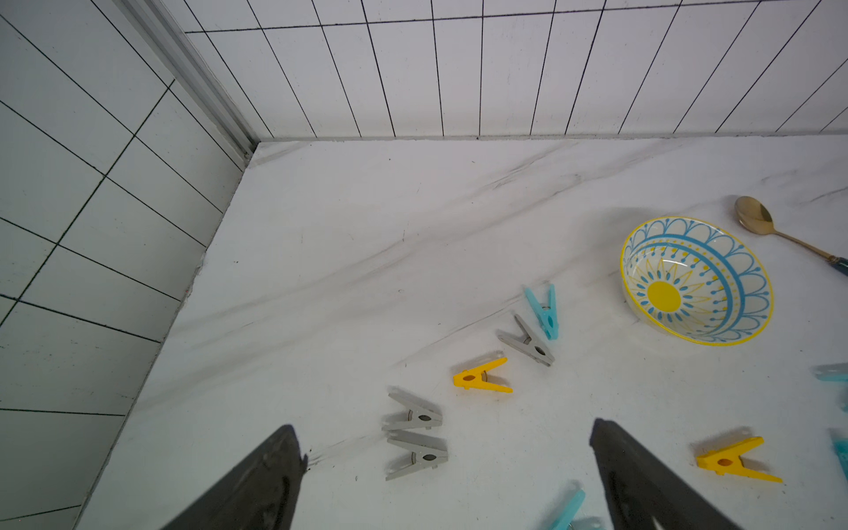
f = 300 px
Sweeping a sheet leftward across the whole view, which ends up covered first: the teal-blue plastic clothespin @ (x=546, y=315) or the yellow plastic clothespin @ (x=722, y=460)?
the yellow plastic clothespin
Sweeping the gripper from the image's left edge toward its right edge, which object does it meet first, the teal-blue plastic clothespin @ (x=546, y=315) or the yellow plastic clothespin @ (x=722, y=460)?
the teal-blue plastic clothespin
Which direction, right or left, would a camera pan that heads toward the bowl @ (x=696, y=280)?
right
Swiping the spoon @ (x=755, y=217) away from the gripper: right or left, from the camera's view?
right
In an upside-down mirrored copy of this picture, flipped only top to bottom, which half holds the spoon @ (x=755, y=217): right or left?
right
